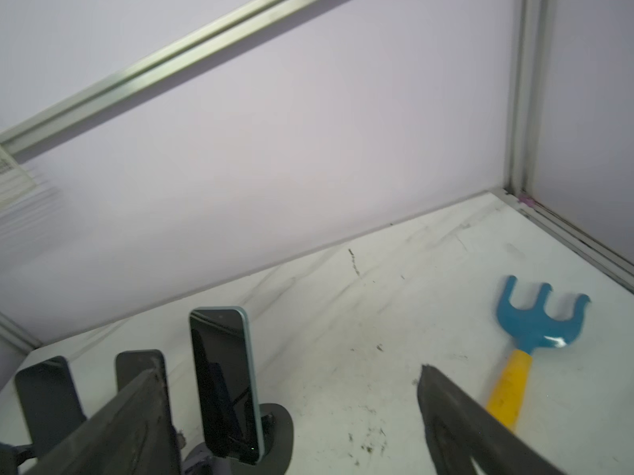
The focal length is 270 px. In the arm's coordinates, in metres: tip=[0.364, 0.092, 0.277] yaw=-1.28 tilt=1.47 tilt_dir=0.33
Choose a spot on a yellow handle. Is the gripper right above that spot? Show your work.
Yellow handle: at (511, 388)
Going straight down, the gripper lands: below the picture
Gap right in the picture ≈ 0.137 m
Gap up in the picture ≈ 0.092 m
Picture right, in the arm's axes = (cos(yaw), sin(yaw)) = (cos(-1.28), sin(-1.28)) = (0.287, -0.958)
Picture up, in the arm's axes = (-sin(yaw), cos(yaw)) = (0.958, 0.287)
Move = gap right × picture right + gap up × picture up = 0.137 × (0.287, -0.958) + 0.092 × (0.958, 0.287) = (0.127, -0.105) m
Goal = tip + move = (0.364, 0.092) + (0.127, -0.105) = (0.491, -0.013) m
Distance to move = √(0.127² + (-0.105)²) = 0.165 m
Lined up (within 0.02 m)? 0.165 ≥ 0.02, so no
